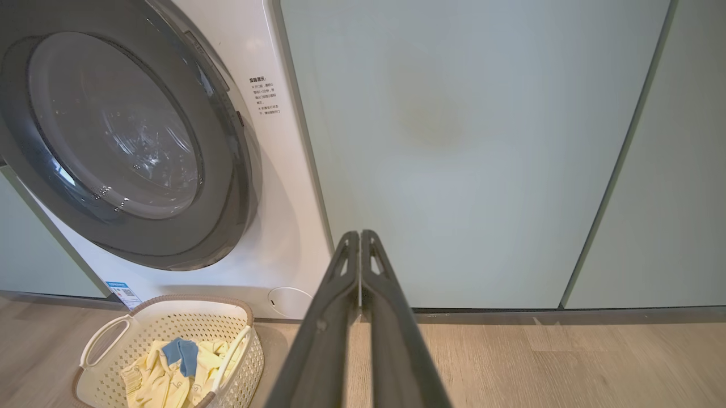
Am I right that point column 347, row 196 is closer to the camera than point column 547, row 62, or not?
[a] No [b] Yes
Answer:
a
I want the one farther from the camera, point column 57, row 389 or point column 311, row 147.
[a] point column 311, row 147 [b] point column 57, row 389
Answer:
b
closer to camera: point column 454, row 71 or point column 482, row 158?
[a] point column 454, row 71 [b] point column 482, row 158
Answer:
a
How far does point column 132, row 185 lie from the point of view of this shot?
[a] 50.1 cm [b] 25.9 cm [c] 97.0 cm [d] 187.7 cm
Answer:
a
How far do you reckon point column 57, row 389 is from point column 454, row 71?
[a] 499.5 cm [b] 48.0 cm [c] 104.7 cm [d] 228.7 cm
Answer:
c
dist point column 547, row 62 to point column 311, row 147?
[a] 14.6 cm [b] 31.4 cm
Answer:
b
